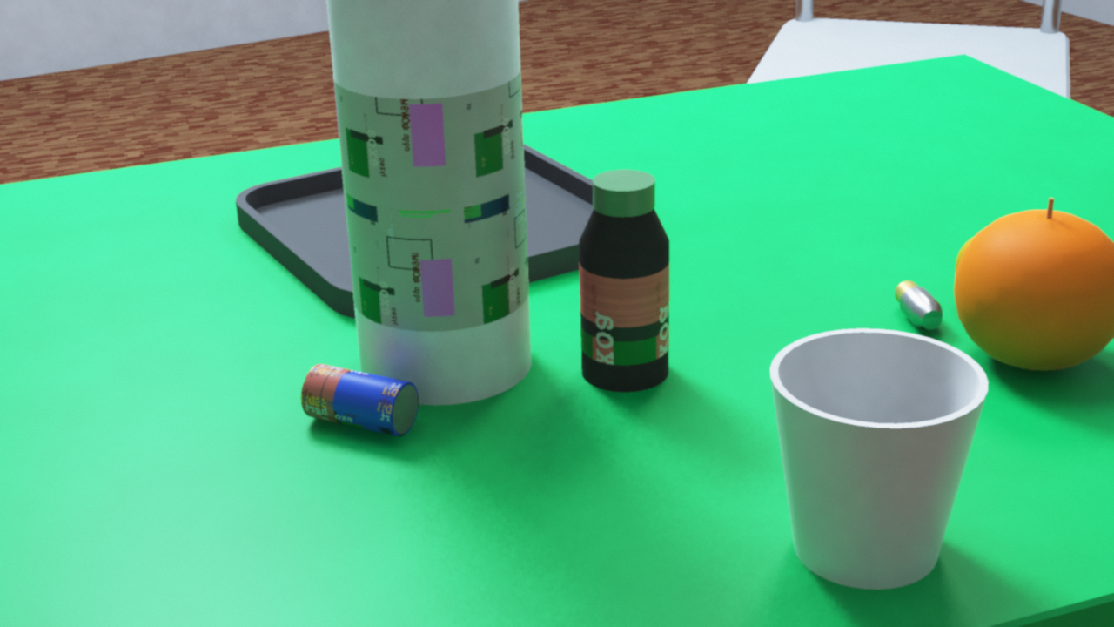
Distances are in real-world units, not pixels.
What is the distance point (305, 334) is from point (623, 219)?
0.664 ft

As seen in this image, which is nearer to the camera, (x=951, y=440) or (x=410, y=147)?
(x=951, y=440)

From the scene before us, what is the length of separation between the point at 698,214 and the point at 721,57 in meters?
3.058

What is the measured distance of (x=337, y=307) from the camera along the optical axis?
83.8 centimetres

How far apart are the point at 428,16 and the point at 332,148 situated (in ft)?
1.475

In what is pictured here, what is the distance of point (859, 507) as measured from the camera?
1.876ft

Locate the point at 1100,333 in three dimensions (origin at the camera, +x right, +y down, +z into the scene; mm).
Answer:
(259, 9, 721)

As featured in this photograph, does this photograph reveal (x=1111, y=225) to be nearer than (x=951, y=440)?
No

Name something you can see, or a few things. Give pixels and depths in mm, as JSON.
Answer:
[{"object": "bottle", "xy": [624, 286], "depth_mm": 722}, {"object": "cup", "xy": [870, 472], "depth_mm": 561}]

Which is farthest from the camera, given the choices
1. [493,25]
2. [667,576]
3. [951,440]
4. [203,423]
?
[203,423]

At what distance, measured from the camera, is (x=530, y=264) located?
86.5 centimetres

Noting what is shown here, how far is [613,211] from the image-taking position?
0.714 meters

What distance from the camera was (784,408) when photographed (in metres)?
0.576

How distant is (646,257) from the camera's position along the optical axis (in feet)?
2.355

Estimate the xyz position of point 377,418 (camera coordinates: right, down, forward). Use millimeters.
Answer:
(-83, 49, 701)

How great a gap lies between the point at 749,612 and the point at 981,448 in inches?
6.63

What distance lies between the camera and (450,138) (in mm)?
683

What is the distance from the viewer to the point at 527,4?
177.30 inches
